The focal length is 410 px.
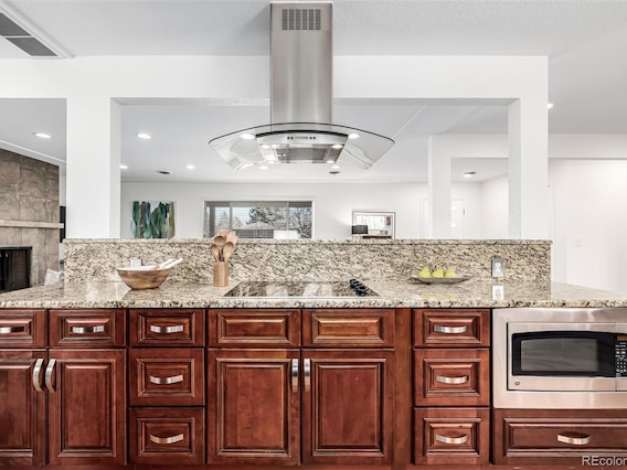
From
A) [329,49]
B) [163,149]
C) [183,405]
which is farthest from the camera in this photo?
[163,149]

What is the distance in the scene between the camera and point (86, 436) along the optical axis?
69.2 inches

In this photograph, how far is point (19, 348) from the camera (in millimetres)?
1755

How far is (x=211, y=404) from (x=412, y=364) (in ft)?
2.96

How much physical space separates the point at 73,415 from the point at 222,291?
83 centimetres

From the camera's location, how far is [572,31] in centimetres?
242

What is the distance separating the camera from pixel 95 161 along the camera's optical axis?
2569 millimetres

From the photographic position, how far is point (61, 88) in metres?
2.60

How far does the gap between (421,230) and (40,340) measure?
7780mm

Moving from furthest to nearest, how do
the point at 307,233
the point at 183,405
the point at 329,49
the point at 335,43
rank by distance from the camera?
the point at 307,233, the point at 335,43, the point at 329,49, the point at 183,405

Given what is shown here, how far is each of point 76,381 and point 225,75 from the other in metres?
1.96

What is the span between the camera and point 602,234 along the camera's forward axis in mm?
6130

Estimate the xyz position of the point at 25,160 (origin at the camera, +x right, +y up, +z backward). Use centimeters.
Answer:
(-417, 108, -582)

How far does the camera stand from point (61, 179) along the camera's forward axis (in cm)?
723

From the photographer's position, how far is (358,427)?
71.2 inches

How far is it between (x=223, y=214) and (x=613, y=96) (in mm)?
6813

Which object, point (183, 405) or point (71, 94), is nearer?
point (183, 405)

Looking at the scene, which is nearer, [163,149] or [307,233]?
[163,149]

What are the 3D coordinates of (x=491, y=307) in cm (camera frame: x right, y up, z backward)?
(78, -32, -183)

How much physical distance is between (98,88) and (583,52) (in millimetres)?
3154

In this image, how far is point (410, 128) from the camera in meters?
4.45

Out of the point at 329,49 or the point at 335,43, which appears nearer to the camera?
the point at 329,49

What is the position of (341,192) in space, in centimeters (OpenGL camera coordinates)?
(58, 89, -866)
